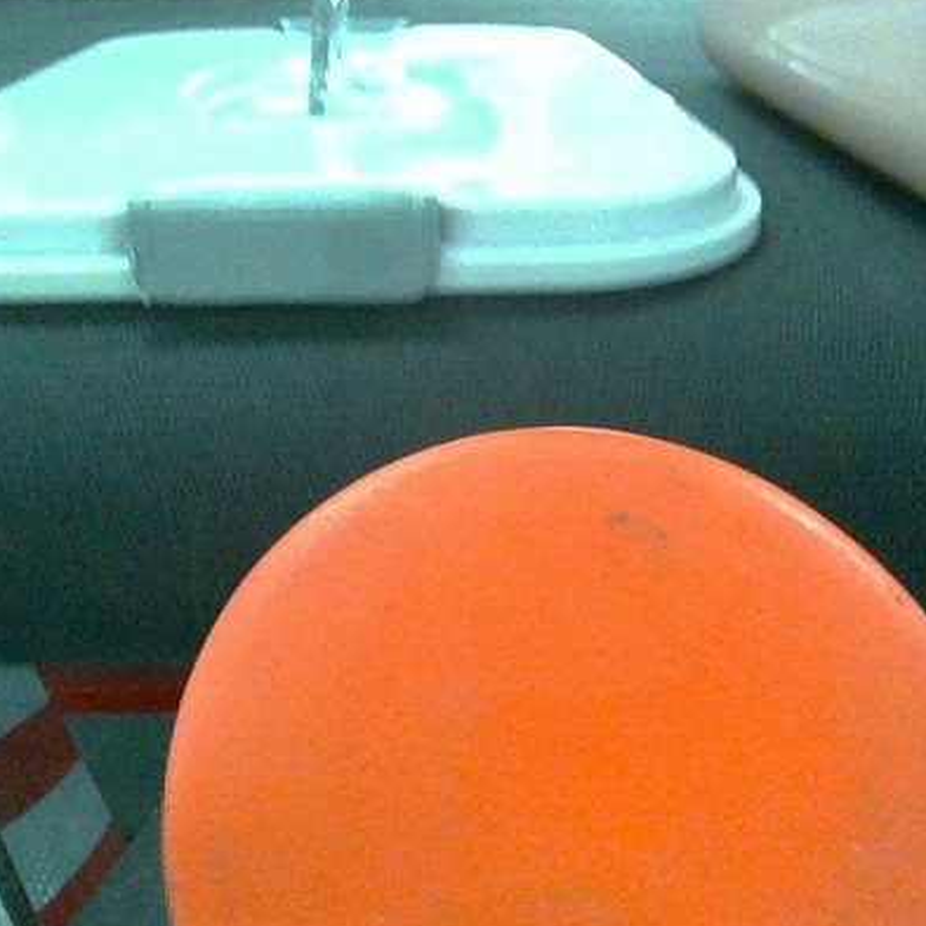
Which half of the photo, right or left, would you crop off to get rid of the grey latch?
left

Moving sideways at a steady speed, the grey latch would exit the picture slowest by heading which way, left or right?
right

